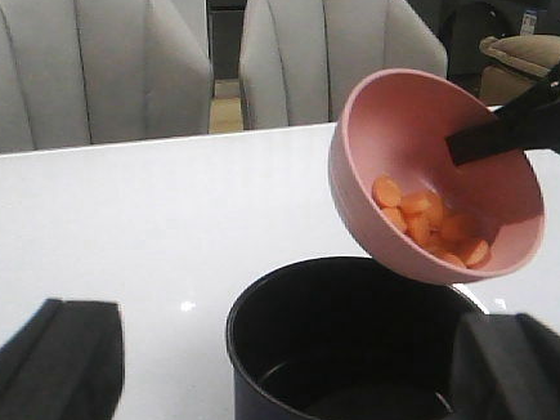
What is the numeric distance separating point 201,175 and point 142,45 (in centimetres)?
55.7

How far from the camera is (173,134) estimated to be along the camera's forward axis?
127.5cm

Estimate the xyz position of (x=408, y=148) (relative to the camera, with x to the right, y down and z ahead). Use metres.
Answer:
(0.081, -0.038, 0.393)

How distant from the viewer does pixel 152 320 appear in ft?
1.752

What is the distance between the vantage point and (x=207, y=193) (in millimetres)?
749

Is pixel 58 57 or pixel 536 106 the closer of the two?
pixel 536 106

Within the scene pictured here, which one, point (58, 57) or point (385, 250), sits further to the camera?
point (58, 57)

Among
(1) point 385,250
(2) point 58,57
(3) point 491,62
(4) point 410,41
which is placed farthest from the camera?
(3) point 491,62

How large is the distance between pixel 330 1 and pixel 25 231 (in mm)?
914

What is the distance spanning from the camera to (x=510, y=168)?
14.89 inches

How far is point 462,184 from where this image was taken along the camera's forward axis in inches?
15.46

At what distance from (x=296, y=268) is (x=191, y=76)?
2.793 ft

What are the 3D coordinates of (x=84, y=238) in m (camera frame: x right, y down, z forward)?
(-0.201, 0.030, 0.656)

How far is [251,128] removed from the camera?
4.158 feet

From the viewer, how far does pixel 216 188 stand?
30.06 inches

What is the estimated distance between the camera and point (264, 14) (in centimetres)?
127.9

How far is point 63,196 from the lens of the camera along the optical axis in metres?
0.740

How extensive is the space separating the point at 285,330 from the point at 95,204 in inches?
13.55

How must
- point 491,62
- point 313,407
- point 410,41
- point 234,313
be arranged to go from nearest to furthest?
point 234,313 < point 313,407 < point 410,41 < point 491,62

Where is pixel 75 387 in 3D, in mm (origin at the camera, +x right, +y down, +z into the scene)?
(-24, 21, 76)

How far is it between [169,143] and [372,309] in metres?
0.506

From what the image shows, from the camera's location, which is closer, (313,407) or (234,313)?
(234,313)

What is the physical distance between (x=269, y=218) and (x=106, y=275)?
191 millimetres
